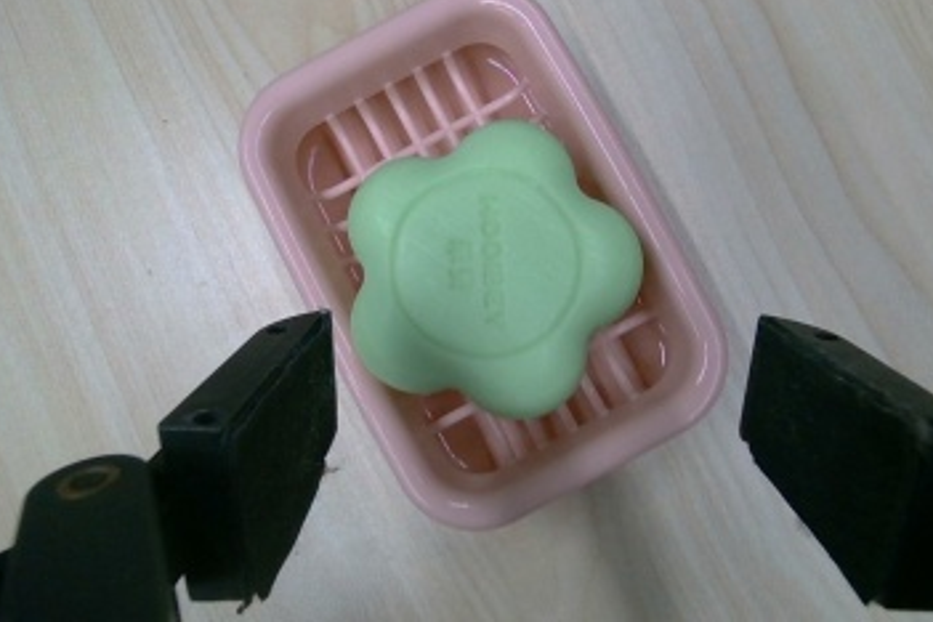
**Question:** How much is the width of the green flower-shaped soap at (x=501, y=259)? Measure in centimeters.
**Answer:** 5.8

**Question:** For the pink soap dish at (x=461, y=65) and the green flower-shaped soap at (x=501, y=259), which is farther from the camera?
**Answer:** pink soap dish

